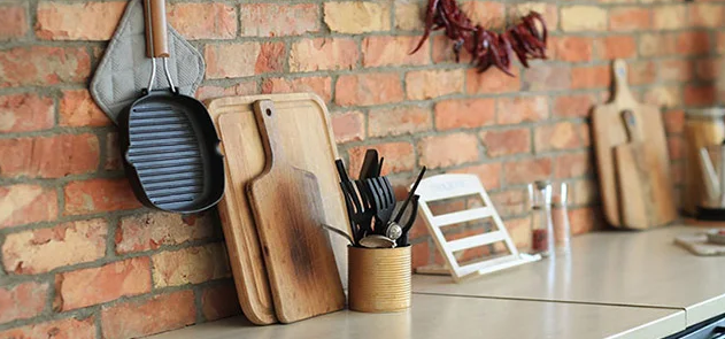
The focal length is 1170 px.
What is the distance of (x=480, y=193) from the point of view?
283 cm

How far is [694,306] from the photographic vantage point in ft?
7.54

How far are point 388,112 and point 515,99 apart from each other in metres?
0.51

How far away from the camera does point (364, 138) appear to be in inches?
102

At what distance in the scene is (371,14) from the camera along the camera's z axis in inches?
102

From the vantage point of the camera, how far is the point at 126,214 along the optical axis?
2.11 meters

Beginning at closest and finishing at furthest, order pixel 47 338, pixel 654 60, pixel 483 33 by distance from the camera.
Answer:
pixel 47 338
pixel 483 33
pixel 654 60

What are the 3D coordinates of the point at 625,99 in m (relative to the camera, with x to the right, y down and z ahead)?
(0.76, -0.20, 3.39)

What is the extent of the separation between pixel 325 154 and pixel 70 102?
1.99 feet

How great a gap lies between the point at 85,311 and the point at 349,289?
1.76ft

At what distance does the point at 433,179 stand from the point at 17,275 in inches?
42.3

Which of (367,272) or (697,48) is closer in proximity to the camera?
(367,272)

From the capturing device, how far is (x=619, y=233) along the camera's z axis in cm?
330

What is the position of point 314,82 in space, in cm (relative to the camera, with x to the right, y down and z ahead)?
(-10, -18, 247)

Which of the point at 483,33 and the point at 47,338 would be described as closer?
the point at 47,338

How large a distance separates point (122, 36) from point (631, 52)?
1.86 meters

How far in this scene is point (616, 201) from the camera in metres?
3.33

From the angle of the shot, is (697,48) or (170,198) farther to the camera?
(697,48)

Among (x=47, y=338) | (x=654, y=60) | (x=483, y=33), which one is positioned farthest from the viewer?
(x=654, y=60)

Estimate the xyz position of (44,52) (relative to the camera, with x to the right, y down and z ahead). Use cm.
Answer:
(-53, -20, 196)

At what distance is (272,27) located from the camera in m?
2.36

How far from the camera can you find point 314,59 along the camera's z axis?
246cm

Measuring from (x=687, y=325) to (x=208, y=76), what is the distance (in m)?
1.05
